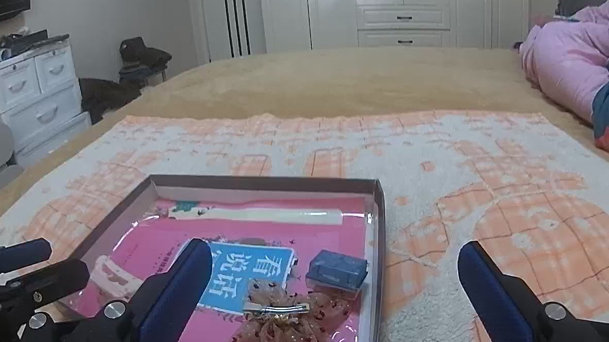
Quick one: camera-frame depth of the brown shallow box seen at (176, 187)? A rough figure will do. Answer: Approx. 37 cm
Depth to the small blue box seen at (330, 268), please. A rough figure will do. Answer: Approx. 24 cm
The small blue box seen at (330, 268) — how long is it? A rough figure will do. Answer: Approx. 4 cm
